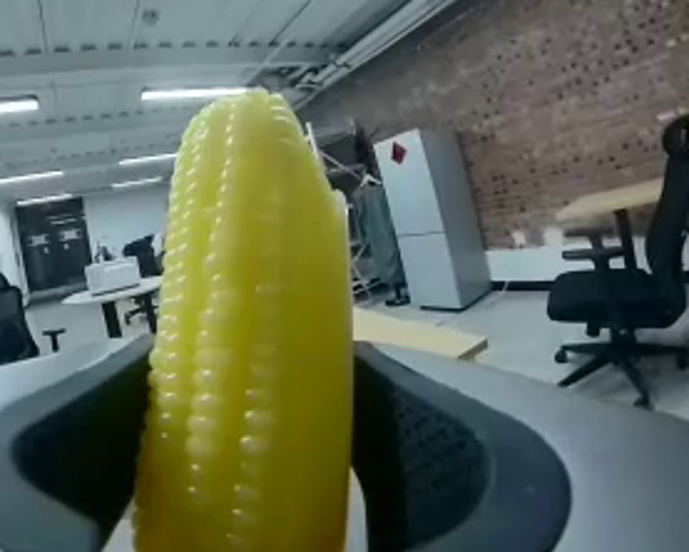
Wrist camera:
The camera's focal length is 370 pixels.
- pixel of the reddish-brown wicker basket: Not in frame
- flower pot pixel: Flower pot not visible
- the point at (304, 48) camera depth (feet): 11.5
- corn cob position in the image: (237, 406)
